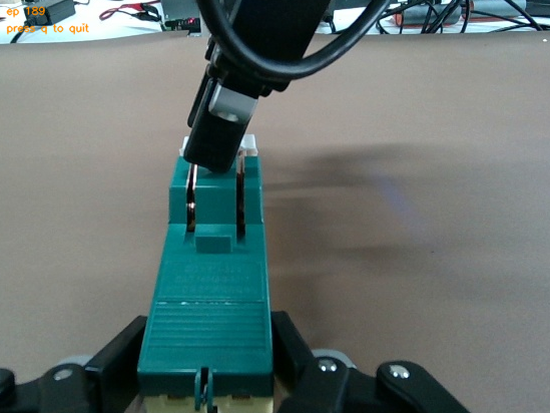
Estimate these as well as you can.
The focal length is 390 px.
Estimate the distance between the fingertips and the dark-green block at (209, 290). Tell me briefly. The dark-green block at (209, 290) is 33mm away.
